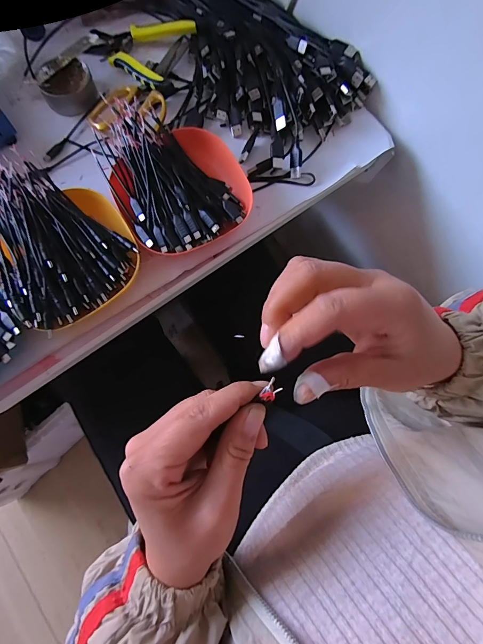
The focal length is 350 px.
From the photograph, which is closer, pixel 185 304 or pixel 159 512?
pixel 159 512

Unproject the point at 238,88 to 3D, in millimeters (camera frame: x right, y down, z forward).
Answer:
(-4, -284, 424)

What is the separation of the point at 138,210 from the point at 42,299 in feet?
0.42

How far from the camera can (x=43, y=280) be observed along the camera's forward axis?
12.94 inches

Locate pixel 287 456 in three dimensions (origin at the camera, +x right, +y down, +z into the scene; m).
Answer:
(0.046, 0.134, 0.345)

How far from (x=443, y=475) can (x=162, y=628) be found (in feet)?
0.63

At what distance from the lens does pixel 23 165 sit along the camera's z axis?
361 mm

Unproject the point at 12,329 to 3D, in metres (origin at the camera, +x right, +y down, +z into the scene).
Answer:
(-0.214, 0.007, 0.325)

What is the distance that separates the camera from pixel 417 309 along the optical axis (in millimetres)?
185

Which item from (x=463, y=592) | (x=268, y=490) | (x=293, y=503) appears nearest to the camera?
(x=463, y=592)

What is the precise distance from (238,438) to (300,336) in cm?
6.8

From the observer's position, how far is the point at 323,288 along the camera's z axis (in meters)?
0.19

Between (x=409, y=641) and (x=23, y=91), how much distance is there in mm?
633

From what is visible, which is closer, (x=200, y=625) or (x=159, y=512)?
(x=159, y=512)

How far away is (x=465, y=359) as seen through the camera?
0.22 metres

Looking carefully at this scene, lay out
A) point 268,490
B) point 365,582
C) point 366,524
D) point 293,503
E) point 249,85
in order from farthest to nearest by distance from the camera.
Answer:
point 249,85 → point 268,490 → point 293,503 → point 366,524 → point 365,582

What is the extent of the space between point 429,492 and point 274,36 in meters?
0.53

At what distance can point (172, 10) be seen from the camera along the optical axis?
46.3 cm

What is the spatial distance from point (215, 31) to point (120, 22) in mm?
138

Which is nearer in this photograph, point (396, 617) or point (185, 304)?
point (396, 617)

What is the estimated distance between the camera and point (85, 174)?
411 mm

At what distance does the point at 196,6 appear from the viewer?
0.46 metres

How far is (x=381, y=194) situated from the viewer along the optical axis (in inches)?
20.85
